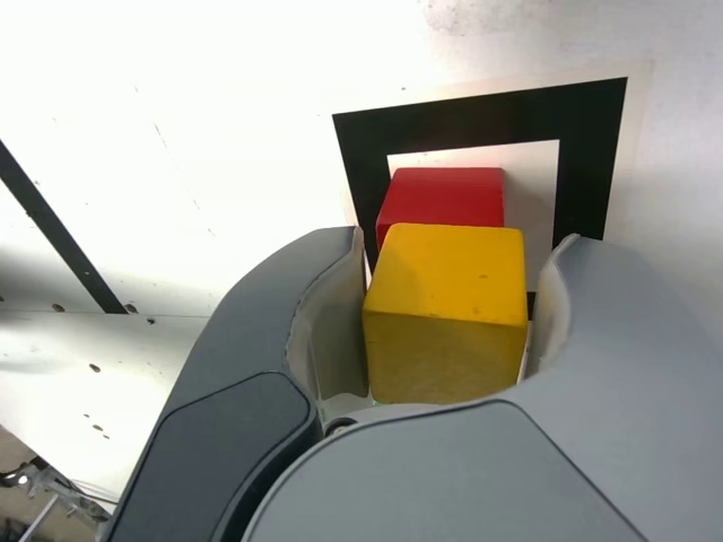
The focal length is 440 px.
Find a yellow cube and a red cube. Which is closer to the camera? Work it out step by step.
Yellow cube: at (445, 304), depth ≈ 10.5 cm
Red cube: at (453, 197), depth ≈ 14.9 cm
Compare the depths: 10.5 < 14.9
Closer to the camera: yellow cube
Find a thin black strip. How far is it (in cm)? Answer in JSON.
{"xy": [16, 180], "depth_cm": 22.8}
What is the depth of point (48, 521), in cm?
331.2
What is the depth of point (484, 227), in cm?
12.2
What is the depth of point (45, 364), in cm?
36.1
